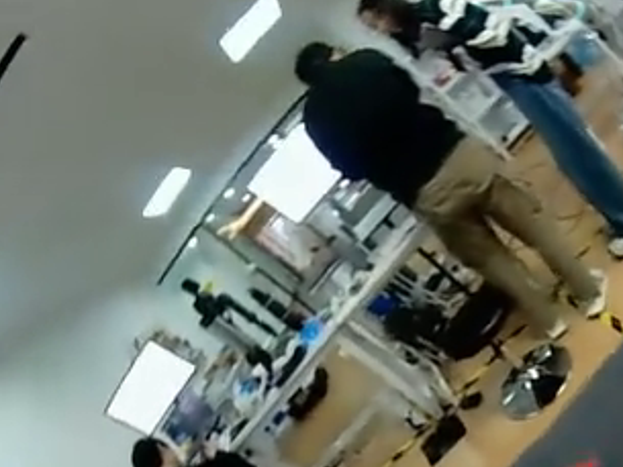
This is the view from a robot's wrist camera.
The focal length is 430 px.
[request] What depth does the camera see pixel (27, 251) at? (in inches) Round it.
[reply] 106 inches from the camera.
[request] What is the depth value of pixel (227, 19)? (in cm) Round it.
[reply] Roughly 299 centimetres from the viewpoint.
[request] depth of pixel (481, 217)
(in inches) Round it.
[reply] Looks like 60 inches.
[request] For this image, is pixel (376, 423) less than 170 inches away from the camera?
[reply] Yes.
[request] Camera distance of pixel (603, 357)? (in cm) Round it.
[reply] About 128 centimetres.
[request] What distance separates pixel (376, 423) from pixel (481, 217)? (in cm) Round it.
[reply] approx 156 centimetres
